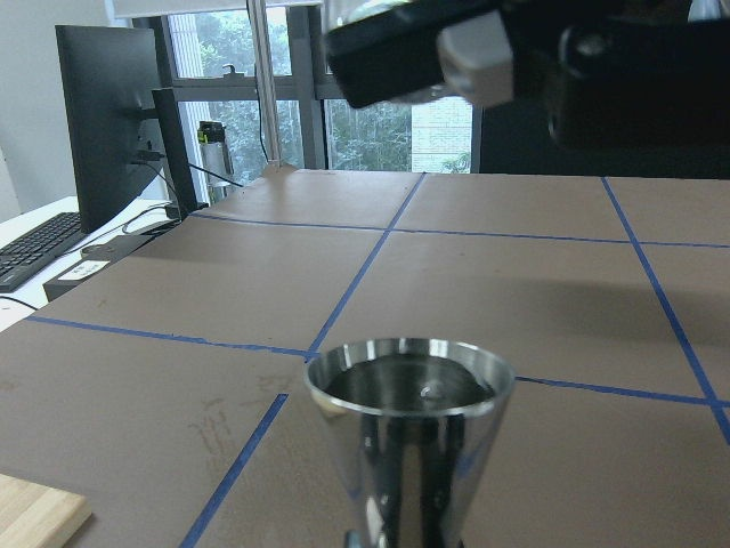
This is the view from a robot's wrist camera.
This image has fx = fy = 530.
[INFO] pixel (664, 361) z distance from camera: 551 mm
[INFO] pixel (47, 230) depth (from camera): 1270 mm
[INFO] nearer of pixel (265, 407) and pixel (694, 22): Pixel (694, 22)
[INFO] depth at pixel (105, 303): 726 mm
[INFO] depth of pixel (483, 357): 227 mm
